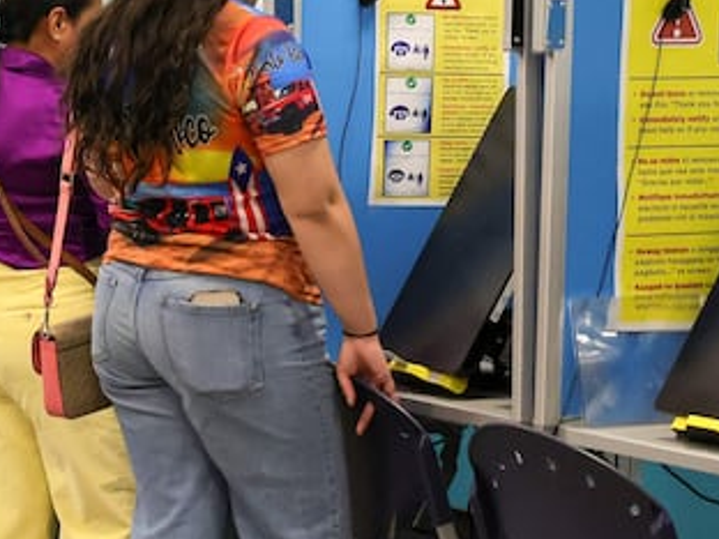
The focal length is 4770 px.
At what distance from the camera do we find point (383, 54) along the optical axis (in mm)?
7544

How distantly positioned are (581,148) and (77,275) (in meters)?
1.17

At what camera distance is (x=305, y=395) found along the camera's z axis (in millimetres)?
6863

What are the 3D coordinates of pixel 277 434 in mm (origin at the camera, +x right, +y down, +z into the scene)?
(-117, 236, 6849)

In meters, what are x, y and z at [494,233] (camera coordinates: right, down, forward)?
(0.20, -0.05, 7.23)

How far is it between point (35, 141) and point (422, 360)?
78 centimetres

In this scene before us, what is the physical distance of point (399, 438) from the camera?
6.93 meters

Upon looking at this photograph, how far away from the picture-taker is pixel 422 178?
7619 millimetres

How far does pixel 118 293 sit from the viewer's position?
6924 millimetres

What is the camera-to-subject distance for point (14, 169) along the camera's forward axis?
7585 millimetres

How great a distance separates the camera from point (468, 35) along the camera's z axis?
757cm

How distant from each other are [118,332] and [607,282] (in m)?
0.73

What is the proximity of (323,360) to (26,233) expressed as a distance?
829 millimetres

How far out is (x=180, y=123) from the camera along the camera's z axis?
6.70 metres

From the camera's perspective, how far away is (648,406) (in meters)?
6.74

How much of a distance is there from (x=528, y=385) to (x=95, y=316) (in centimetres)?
70

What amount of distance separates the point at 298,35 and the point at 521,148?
104cm

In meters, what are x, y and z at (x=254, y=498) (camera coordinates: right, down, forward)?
(-0.15, 0.33, 6.93)
